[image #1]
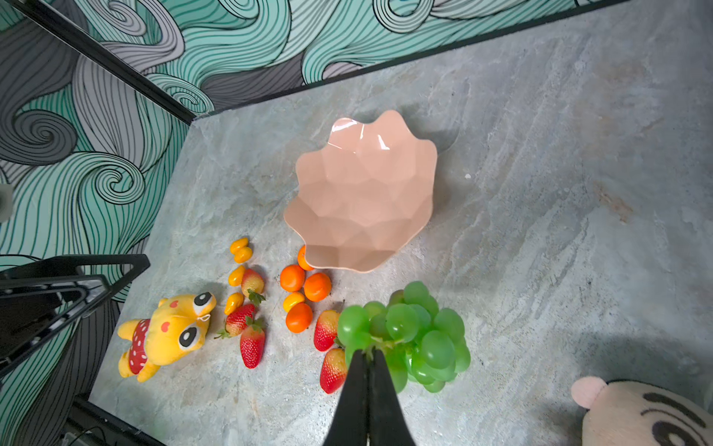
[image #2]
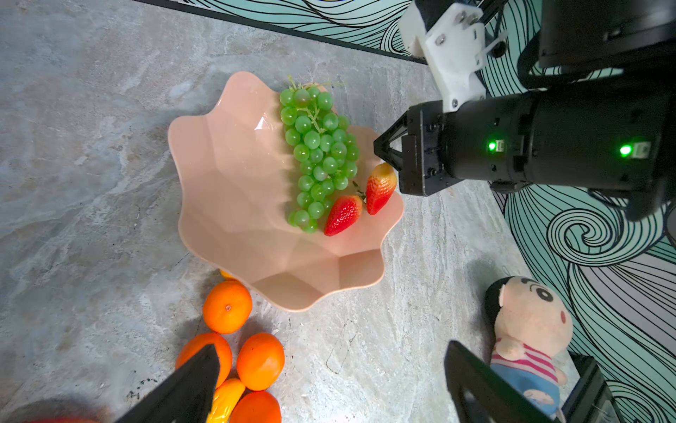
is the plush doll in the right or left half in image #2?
Right
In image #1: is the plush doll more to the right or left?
Left
